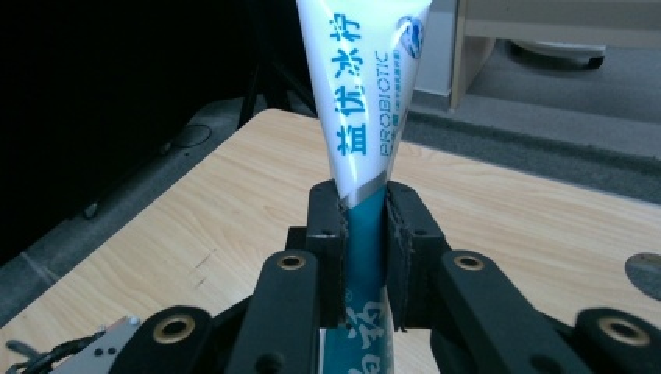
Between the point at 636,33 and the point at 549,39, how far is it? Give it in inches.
8.5 in.

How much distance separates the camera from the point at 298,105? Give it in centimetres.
175.2 cm.

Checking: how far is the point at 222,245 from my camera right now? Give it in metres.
0.402 m.

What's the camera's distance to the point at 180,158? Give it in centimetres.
153.5 cm.

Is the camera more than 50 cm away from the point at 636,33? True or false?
True.

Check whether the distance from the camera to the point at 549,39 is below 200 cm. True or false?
True.

